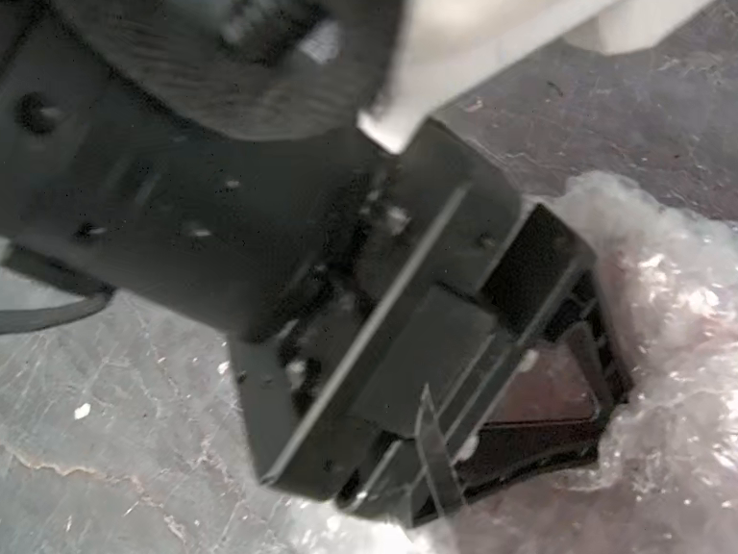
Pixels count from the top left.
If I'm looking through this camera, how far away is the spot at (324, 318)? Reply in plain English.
It's 12.6 cm away.
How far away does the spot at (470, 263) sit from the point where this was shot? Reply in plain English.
Around 10.7 cm.
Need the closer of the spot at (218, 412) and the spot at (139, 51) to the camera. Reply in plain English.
It's the spot at (139, 51).
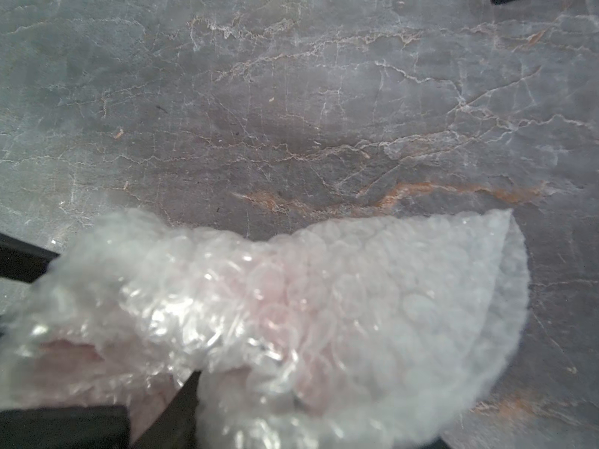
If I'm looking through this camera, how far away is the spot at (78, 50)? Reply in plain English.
It's 20.6 cm away.
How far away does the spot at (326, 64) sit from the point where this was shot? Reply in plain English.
Around 16.9 cm.
